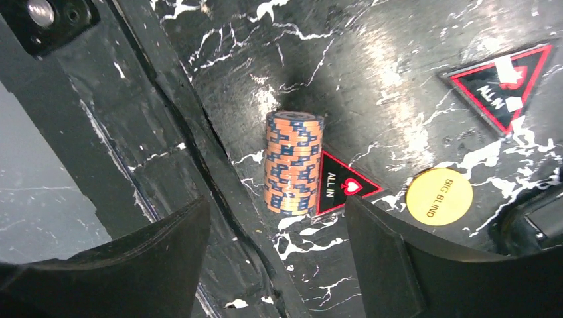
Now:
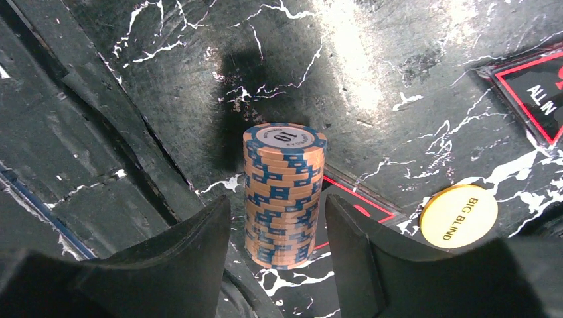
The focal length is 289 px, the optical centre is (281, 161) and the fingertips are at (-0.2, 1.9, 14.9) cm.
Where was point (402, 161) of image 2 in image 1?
[387, 145]
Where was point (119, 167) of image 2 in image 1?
[181, 141]
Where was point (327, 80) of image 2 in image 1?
[328, 81]
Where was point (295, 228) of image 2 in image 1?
[297, 179]
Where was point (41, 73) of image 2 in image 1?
[143, 75]
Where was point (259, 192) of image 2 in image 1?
[273, 150]
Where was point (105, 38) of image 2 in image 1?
[185, 52]
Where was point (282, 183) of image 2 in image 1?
[288, 142]
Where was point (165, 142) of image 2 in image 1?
[214, 123]
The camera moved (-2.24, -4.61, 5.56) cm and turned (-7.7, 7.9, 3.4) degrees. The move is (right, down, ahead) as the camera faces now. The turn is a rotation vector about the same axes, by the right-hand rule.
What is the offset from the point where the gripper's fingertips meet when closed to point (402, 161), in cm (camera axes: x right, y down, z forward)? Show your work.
In image 1: (387, 145)
Lens distortion: small
Corrected for the turn = (387, 145) rotated by (7.7, -7.9, -3.4) degrees = (343, 102)
Shift in x = 343 − 402 = -59 px
Pixels from centre = 343 − 281 = 62 px
Depth = (focal length × move right − pixels from centre × move ahead) ÷ shift = (289 × (-2.24) − 62 × 5.56) ÷ (-59) = (-647.36 − 344.72) ÷ (-59) = -992.08 ÷ (-59) = 16.8 cm
Right of the camera = (x − centre x) × depth ÷ focal length = (402 − 281) × 16.8 ÷ 289 = 7.0 cm
Down from the camera = (y − centre y) × depth ÷ focal length = (161 − 161) × 16.8 ÷ 289 = 0.0 cm
Offset = (right, down, depth) − fingertips = (7.0, 0.0, 16.8) − (-0.2, 1.9, 14.9) = (7.2, -1.9, 1.9) cm
If I closed now, would that point be between the fingertips? no
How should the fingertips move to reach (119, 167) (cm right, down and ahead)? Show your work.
In image 1: (181, 141)
Lens distortion: small
Corrected for the turn = (181, 141) rotated by (7.7, -7.9, -3.4) degrees = (129, 107)
Shift in y = 107 − 167 = -60 px
Pixels from centre = 107 − 161 = -54 px
Depth = (focal length × move down − pixels from centre × move ahead) ÷ shift = (289 × (-4.61) − (-54) × 5.56) ÷ (-60) = (-1332.29 − (-300.24)) ÷ (-60) = -1032.05 ÷ (-60) = 17.2 cm
Right of the camera ≈ -9.8 cm
Down from the camera ≈ 0.4 cm
Offset = (right, down, depth) − fingertips = (-9.8, 0.4, 17.2) − (-0.2, 1.9, 14.9) = (-9.6, -1.5, 2.3) cm
If I closed now, would that point be between the fingertips? no
